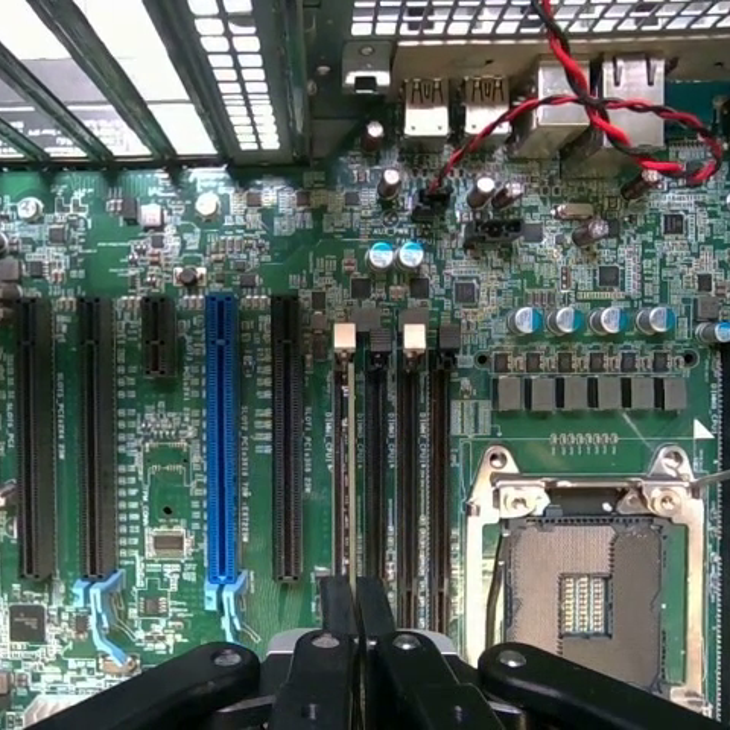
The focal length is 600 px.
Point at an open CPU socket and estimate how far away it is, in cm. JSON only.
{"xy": [589, 584], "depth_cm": 19.2}
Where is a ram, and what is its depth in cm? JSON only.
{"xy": [345, 458], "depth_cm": 19.3}
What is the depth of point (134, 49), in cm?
12.6
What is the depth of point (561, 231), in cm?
19.2
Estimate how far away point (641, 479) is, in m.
0.189
